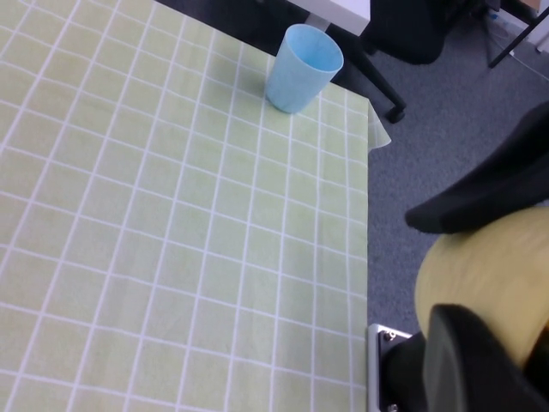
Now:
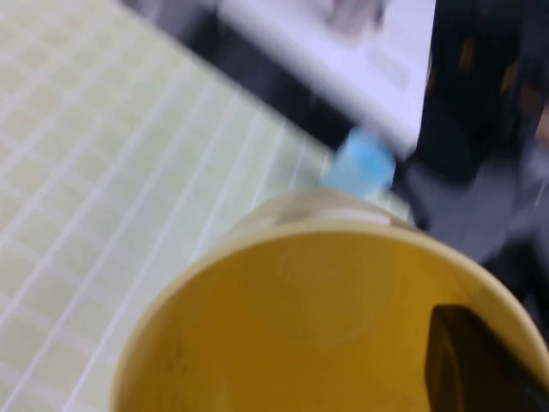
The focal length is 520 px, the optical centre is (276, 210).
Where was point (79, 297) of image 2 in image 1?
[6, 262]
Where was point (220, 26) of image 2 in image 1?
out of view
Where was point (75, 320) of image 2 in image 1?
[7, 288]
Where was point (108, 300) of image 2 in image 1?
[41, 258]
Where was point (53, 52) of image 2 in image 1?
out of view
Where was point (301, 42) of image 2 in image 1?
out of view
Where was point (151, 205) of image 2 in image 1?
[71, 143]
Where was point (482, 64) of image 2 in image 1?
out of view
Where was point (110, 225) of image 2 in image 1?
[26, 174]
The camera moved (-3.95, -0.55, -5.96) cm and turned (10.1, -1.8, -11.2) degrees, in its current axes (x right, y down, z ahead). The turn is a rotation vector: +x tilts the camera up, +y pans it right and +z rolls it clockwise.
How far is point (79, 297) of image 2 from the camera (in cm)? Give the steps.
Match in image 1: (6, 262)
Lens distortion: small
With the camera's turn undone = (6, 262) rotated by (-10.1, 1.8, 11.2) degrees = (6, 302)
Shift in x = 6 − 79 = -73 px
Pixels from centre = 6 − 276 = -270 px
Depth = (focal length × move right − pixels from centre × move ahead) / shift = (520 × (-3.95) − (-270) × (-5.96)) / (-73) = (-2054 − 1609.2) / (-73) = -3663.2 / (-73) = 50.2 cm
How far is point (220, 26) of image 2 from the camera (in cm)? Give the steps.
Match in image 1: out of view, so can't triangulate
Depth by eye ≈ 102.5 cm
